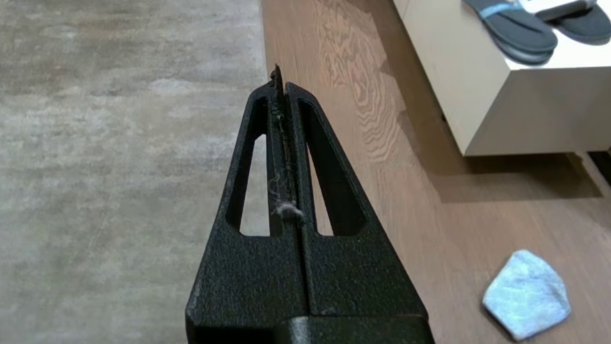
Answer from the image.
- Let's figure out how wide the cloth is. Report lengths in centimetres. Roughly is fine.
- Roughly 17 centimetres.
